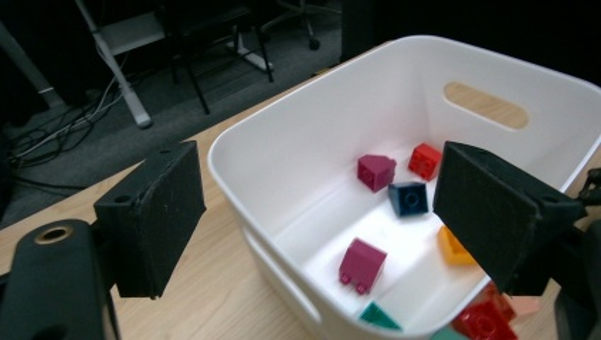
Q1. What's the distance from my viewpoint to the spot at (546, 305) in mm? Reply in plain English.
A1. The camera is 263mm from the spot at (546, 305).

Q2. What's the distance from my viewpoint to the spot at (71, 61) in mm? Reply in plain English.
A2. The camera is 1732mm from the spot at (71, 61).

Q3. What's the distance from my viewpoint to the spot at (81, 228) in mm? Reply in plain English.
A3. The camera is 64mm from the spot at (81, 228).

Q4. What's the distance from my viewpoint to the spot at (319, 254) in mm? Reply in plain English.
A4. The camera is 309mm from the spot at (319, 254).

